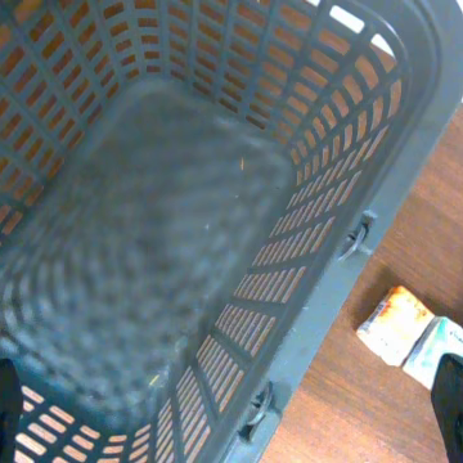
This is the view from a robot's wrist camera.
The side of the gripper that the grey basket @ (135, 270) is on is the left.
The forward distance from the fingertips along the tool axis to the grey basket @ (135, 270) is 12.6 in.
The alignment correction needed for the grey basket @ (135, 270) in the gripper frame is 4.0 in left and 6.5 in down.
